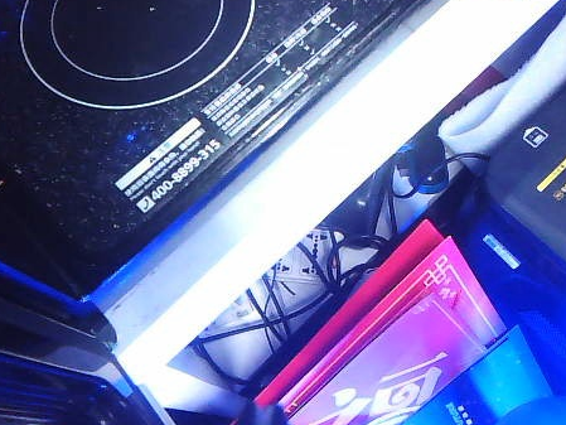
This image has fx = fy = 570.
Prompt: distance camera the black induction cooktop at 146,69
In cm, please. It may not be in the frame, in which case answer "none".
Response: 37.1 centimeters

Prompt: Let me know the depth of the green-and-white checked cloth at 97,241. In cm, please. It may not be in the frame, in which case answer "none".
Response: none

